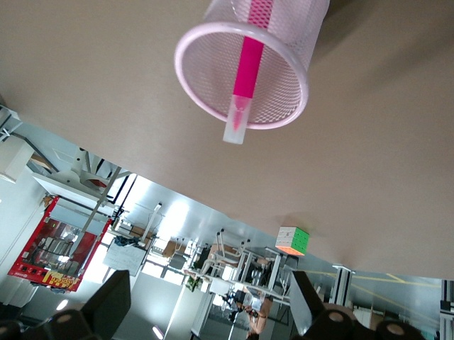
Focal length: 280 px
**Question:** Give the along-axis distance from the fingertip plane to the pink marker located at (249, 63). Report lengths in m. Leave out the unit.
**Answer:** 0.035

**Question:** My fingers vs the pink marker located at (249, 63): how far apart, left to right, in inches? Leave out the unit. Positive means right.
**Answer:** 0.9

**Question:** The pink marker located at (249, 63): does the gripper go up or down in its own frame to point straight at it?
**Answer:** up

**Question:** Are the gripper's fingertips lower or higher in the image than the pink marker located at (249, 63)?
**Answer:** lower

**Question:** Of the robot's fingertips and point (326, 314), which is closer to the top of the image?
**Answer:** the robot's fingertips

